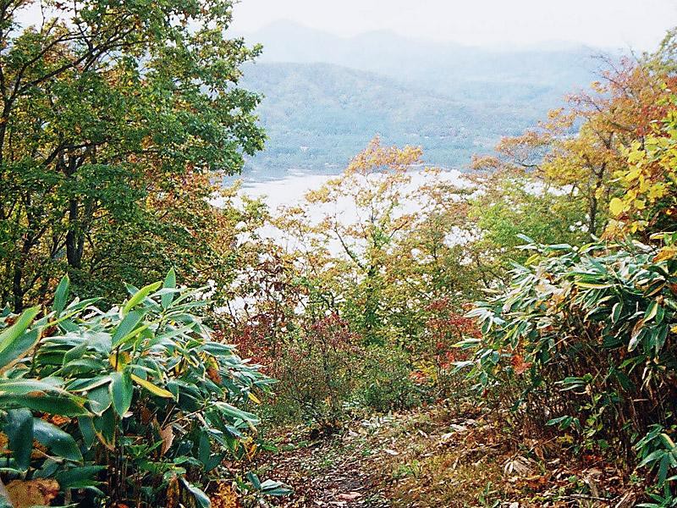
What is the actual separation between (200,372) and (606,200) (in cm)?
996

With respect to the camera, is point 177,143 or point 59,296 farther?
point 177,143

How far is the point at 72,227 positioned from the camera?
8.09 meters

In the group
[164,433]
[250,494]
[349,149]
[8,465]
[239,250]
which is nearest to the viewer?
[8,465]

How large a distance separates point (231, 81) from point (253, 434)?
6.88 m

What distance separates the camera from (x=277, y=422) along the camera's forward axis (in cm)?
576

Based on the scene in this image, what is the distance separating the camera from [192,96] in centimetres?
870

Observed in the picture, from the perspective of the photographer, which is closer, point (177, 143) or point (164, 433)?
point (164, 433)

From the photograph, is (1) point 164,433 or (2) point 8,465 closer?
(2) point 8,465

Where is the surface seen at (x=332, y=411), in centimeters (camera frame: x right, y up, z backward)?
(-6, -170, -596)

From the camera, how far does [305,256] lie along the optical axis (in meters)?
13.2

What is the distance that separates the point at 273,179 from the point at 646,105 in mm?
12693

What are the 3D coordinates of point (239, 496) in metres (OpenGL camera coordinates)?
(-0.36, -0.88, -2.02)

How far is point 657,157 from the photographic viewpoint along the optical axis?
282cm

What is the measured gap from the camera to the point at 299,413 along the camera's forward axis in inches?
229

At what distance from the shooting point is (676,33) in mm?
11156

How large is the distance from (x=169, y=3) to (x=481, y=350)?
731 cm

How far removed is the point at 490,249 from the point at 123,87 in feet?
22.7

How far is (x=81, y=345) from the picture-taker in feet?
3.78

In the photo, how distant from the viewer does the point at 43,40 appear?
8008 mm

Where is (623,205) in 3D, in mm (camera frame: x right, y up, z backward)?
(1467, 251, -2859)

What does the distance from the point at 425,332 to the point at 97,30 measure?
248 inches

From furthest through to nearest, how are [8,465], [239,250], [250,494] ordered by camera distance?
1. [239,250]
2. [250,494]
3. [8,465]
